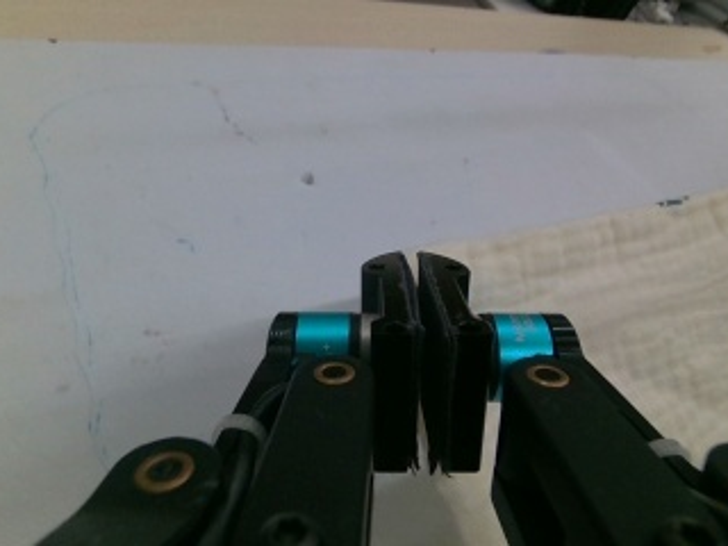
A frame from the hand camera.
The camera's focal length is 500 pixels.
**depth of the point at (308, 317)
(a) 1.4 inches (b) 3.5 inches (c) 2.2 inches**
(b) 3.5 inches

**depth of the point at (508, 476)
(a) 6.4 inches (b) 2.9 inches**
(b) 2.9 inches

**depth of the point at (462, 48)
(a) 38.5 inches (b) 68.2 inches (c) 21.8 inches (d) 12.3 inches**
(d) 12.3 inches

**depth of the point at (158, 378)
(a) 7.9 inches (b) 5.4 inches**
(b) 5.4 inches

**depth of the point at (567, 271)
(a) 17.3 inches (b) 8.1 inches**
(b) 8.1 inches

